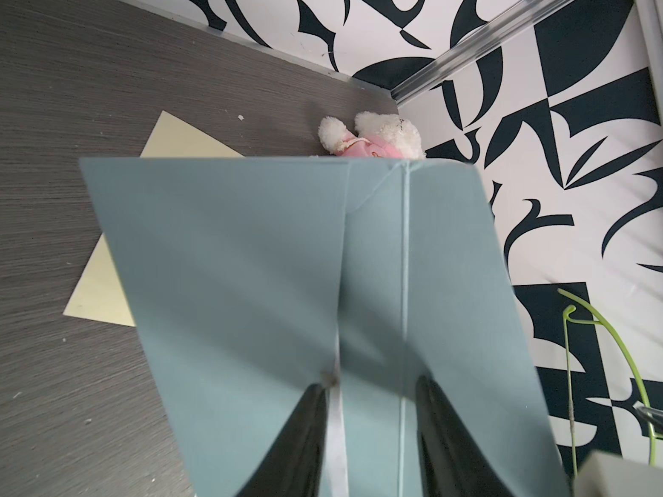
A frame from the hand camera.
If this photo were rotated 180 degrees, which side would the paper at x=98, y=301 be on, left or right? Return JSON.
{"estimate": "right"}
If you stood where the camera is, facing the same way, which way, left or right, would you turn your head to look straight at the paper at x=98, y=301? Return JSON.
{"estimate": "left"}
